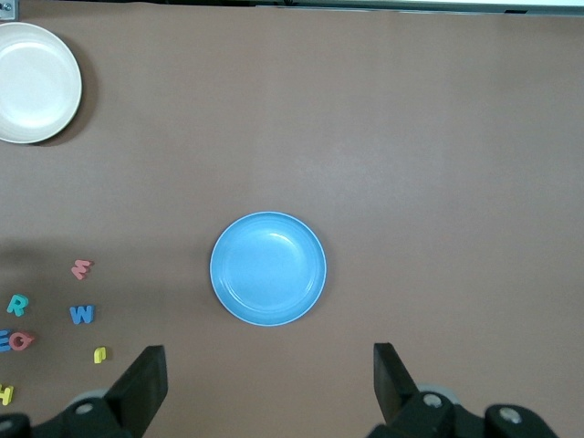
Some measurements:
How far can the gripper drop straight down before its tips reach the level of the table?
roughly 463mm
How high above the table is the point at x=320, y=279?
roughly 19mm
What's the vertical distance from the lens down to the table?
roughly 624mm
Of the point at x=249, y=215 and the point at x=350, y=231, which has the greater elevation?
the point at x=249, y=215
